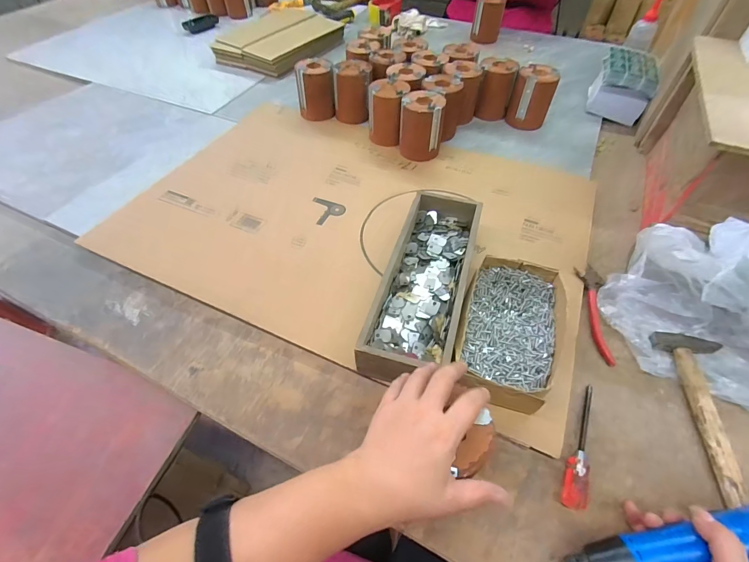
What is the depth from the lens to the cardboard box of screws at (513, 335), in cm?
43.3
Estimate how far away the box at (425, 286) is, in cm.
47.6
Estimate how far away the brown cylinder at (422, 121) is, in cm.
67.4
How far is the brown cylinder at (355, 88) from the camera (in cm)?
75.5
